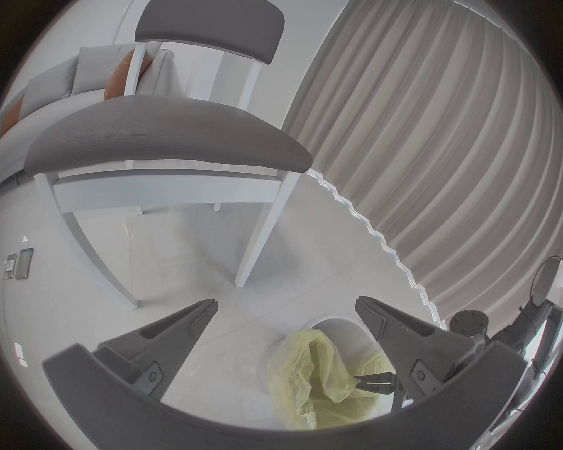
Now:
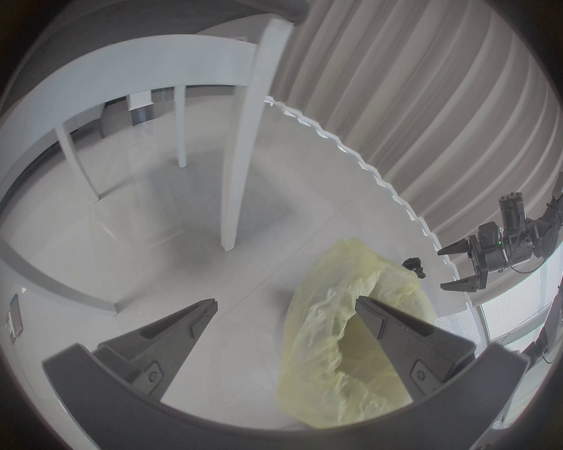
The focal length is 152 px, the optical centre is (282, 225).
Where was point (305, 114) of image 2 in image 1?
[325, 178]
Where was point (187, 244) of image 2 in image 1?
[207, 274]
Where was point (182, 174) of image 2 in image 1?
[215, 216]
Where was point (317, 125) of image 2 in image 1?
[334, 189]
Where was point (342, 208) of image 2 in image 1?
[341, 270]
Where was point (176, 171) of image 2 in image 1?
[210, 212]
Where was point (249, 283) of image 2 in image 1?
[248, 316]
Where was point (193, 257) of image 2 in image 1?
[209, 284]
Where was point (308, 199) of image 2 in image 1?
[312, 258]
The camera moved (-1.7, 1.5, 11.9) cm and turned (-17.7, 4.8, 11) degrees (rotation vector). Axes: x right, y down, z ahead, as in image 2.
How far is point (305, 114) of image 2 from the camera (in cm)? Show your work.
Match in image 1: (325, 178)
Lens distortion: too large to triangulate
Estimated depth ≈ 116.8 cm
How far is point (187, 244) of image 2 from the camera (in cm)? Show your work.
Match in image 1: (207, 274)
Lens distortion: too large to triangulate
Estimated depth ≈ 35.5 cm
